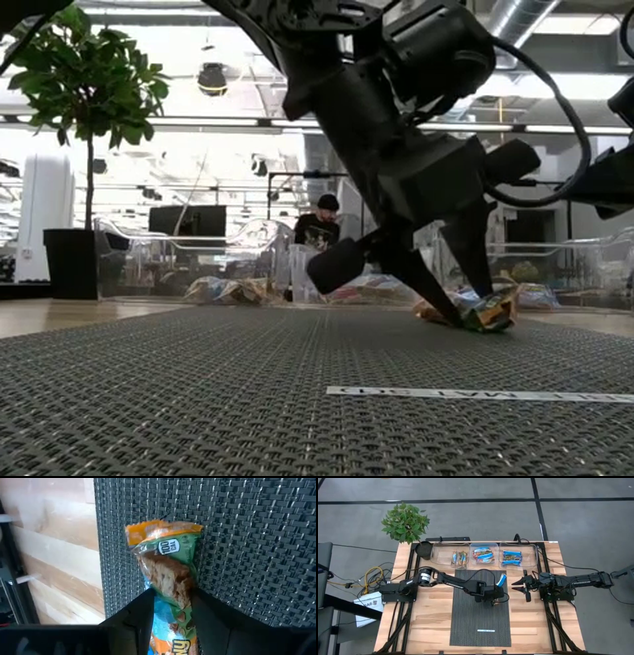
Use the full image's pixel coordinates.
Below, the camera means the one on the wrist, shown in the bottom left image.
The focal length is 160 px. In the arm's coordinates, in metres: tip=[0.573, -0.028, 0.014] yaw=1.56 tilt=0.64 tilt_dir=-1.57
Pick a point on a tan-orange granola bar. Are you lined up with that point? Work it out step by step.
Tan-orange granola bar: at (168, 566)
Going straight down, the gripper lands at: (173, 595)
Offset right in the picture ≈ 0.004 m
Offset up in the picture ≈ 0.025 m
Picture right, in the arm's axes = (cos(yaw), sin(yaw)) = (cos(1.56), sin(1.56)) = (0.011, 1.000)
Picture up, in the arm's axes = (-sin(yaw), cos(yaw)) = (-1.000, 0.011)
Move = offset right × picture right + offset up × picture up = 0.004 × (0.011, 1.000) + 0.025 × (-1.000, 0.011) = (-0.025, 0.004) m
New position = tip + move = (0.573, -0.028) + (-0.025, 0.004) = (0.548, -0.024) m
Distance to move = √((-0.025)² + 0.004²) = 0.025 m
Lined up (within 0.02 m)? 0.025 ≥ 0.02, so no
